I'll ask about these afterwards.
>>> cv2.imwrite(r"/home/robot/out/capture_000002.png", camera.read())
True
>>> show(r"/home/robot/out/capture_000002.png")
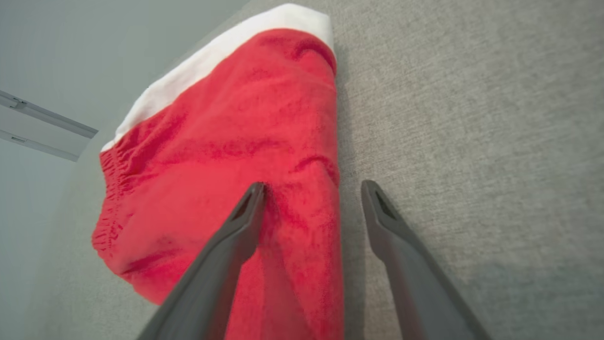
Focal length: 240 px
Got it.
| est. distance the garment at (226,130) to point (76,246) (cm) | 30.7 |
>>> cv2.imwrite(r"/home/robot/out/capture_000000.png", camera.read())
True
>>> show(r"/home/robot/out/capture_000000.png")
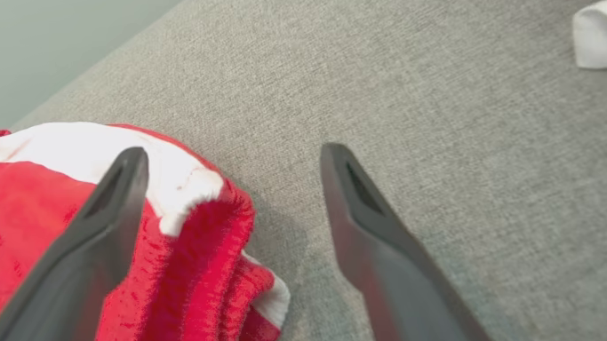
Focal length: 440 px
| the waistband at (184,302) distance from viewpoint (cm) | 13.1 |
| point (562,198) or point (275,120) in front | point (562,198) |
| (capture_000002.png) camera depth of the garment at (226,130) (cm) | 12.9 |
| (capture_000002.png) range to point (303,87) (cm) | 11.4 |
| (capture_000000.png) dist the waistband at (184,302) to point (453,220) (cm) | 8.4 |
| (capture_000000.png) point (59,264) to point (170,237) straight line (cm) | 5.9 |
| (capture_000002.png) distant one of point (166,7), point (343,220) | point (166,7) |
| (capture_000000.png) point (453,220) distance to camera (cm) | 14.3 |
